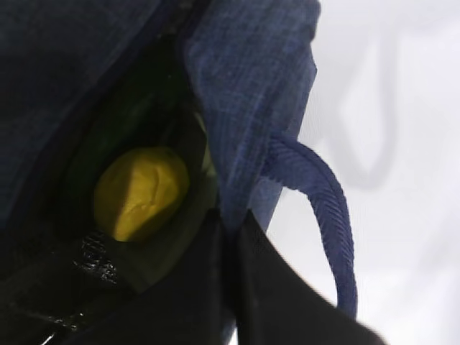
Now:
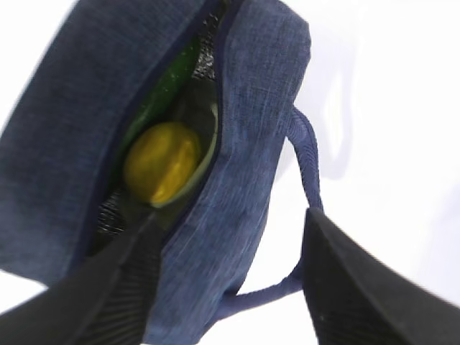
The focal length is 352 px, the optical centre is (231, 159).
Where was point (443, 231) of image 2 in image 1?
out of view
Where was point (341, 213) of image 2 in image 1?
[378, 249]
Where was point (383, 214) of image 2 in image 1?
[429, 252]
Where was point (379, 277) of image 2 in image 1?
on the gripper
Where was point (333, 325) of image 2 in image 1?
on the gripper
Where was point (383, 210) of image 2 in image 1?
[430, 248]
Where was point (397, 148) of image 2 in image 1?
[447, 172]
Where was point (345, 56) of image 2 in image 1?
[383, 61]
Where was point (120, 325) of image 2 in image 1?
on the gripper
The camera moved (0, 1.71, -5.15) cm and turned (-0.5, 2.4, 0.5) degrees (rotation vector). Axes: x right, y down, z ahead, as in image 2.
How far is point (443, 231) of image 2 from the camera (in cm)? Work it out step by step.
In image 1: out of view, so can't triangulate
Estimated depth ≈ 33.4 cm
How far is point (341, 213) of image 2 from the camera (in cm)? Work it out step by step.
In image 1: (378, 249)
Lens distortion: small
With the camera's turn undone = (378, 249) rotated by (0.5, -2.4, -0.5) degrees = (361, 243)
Disparity in y = 243 − 213 = 30 px
Pixels from centre = 243 − 159 = 84 px
Depth = (focal length × move down − pixels from centre × move ahead) ÷ disparity = (352 × 1.71 − 84 × (-5.15)) ÷ 30 = (601.92 − (-432.6)) ÷ 30 = 1034.52 ÷ 30 = 34.5 cm
